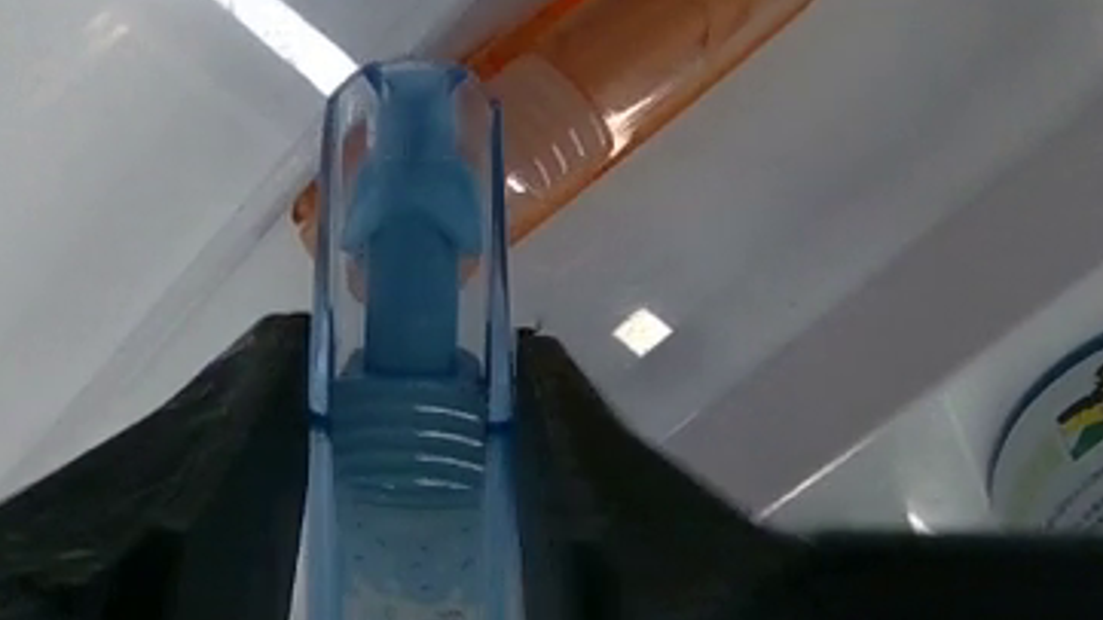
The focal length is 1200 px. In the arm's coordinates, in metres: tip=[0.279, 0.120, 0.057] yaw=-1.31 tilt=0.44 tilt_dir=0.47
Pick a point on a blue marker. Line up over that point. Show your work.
Blue marker: pixel (410, 539)
Going straight down, the gripper lands at: (406, 349)
Offset right in the picture ≈ 0.004 m
Offset up in the picture ≈ -0.013 m
Picture right, in the arm's axes = (cos(yaw), sin(yaw)) = (cos(-1.31), sin(-1.31)) = (0.258, -0.966)
Picture up, in the arm's axes = (-sin(yaw), cos(yaw)) = (0.966, 0.258)
Move = offset right × picture right + offset up × picture up = 0.004 × (0.258, -0.966) + (-0.013) × (0.966, 0.258) = (-0.012, -0.007) m
Target = tip + move = (0.279, 0.120) + (-0.012, -0.007) = (0.267, 0.113) m
Distance to move = √((-0.012)² + (-0.007)²) = 0.014 m
Lined up before the move (within 0.02 m)? 0.014 < 0.02, so yes
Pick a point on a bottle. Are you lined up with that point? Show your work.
Bottle: pixel (615, 53)
Going straight down, the gripper lands at: (406, 349)
Offset right in the picture ≈ 0.025 m
Offset up in the picture ≈ 0.028 m
Picture right, in the arm's axes = (cos(yaw), sin(yaw)) = (cos(-1.31), sin(-1.31)) = (0.258, -0.966)
Picture up, in the arm's axes = (-sin(yaw), cos(yaw)) = (0.966, 0.258)
Move = offset right × picture right + offset up × picture up = 0.025 × (0.258, -0.966) + 0.028 × (0.966, 0.258) = (0.033, -0.017) m
Target = tip + move = (0.279, 0.120) + (0.033, -0.017) = (0.312, 0.103) m
Distance to move = √(0.033² + (-0.017)²) = 0.037 m
Lined up (within 0.02 m)? 0.037 ≥ 0.02, so no
